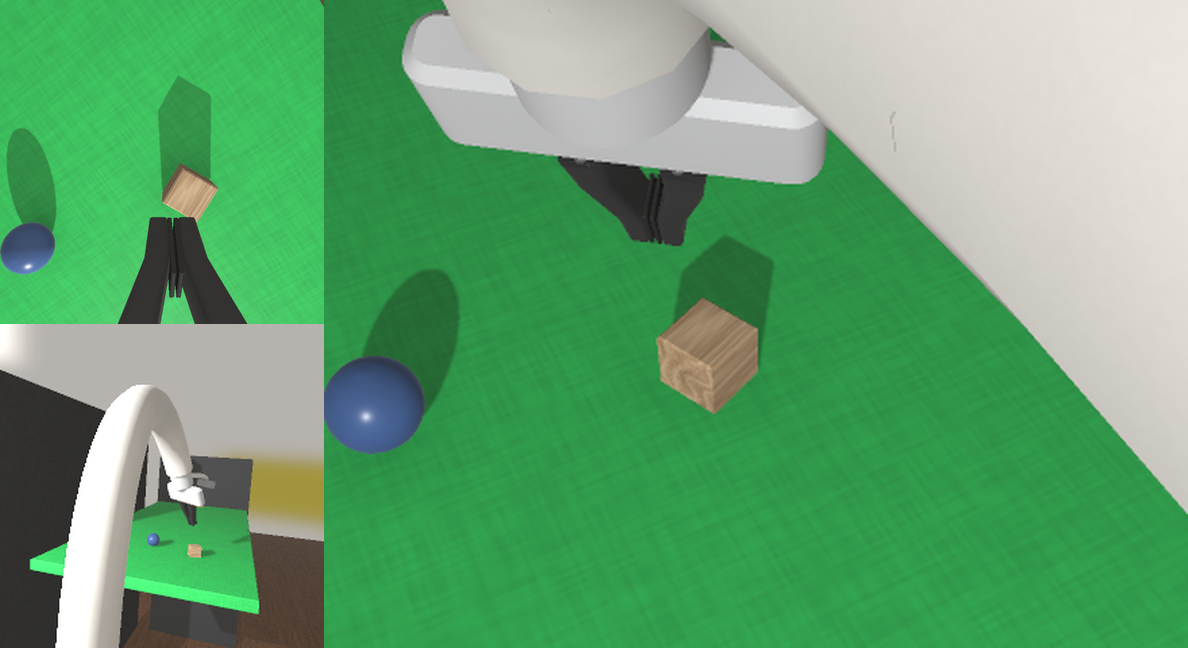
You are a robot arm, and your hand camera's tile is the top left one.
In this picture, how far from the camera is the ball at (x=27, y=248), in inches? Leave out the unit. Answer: 7.0
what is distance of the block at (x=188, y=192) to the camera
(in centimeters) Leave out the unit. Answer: 17.9
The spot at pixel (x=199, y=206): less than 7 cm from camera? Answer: No.
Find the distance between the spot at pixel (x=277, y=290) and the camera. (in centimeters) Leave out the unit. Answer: 22.3
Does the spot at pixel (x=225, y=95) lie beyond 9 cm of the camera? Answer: Yes.
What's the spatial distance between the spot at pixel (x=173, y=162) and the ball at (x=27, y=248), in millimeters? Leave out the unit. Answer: 140
